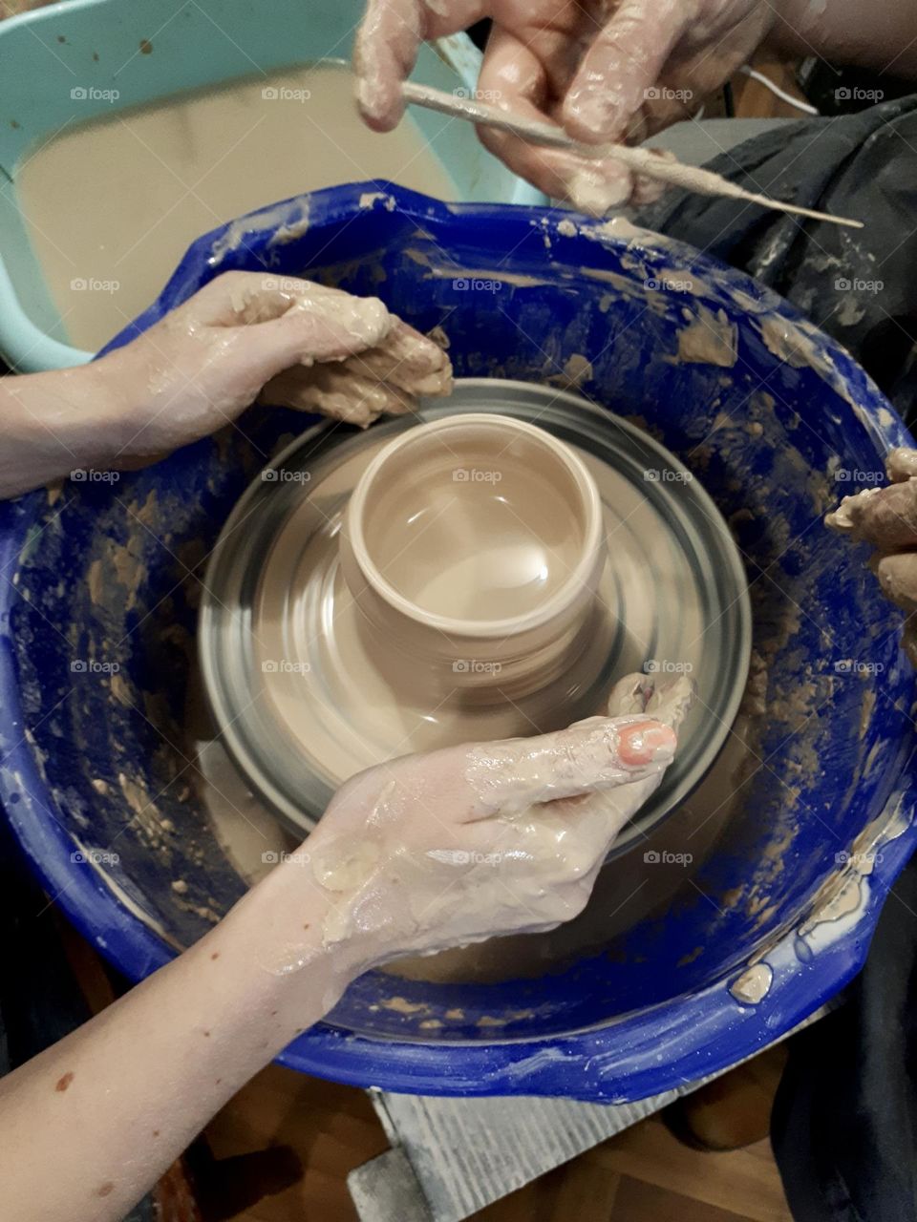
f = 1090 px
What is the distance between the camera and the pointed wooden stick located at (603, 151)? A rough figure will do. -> 17 inches
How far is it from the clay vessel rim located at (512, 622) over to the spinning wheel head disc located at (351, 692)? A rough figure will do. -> 4 inches
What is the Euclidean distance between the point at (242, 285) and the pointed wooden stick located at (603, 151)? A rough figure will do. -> 6 inches
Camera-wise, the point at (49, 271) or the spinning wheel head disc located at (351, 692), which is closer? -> The spinning wheel head disc located at (351, 692)
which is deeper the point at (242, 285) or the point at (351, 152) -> The point at (351, 152)
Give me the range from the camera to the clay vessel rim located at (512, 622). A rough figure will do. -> 17 inches
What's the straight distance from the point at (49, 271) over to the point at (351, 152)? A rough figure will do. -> 8 inches
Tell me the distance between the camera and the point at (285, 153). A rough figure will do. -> 28 inches
